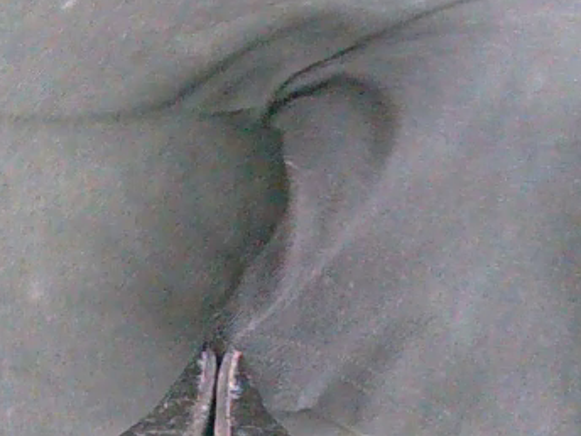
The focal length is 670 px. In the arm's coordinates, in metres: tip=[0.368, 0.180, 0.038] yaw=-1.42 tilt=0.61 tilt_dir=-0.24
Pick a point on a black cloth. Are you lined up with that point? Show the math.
Black cloth: pixel (10, 125)
Spot straight below the gripper: (201, 333)
Offset right in the image ≈ -0.041 m
Offset up in the image ≈ 0.053 m
Image right, in the arm's axes = (cos(yaw), sin(yaw)) = (cos(-1.42), sin(-1.42)) = (0.150, -0.989)
Image up, in the arm's axes = (-sin(yaw), cos(yaw)) = (0.989, 0.150)
Move = offset right × image right + offset up × image up = -0.041 × (0.150, -0.989) + 0.053 × (0.989, 0.150) = (0.046, 0.048) m
Target = tip + move = (0.368, 0.180) + (0.046, 0.048) = (0.414, 0.228) m
Length of the move = √(0.046² + 0.048²) = 0.066 m
Lined up (within 0.02 m)? 0.066 ≥ 0.02, so no
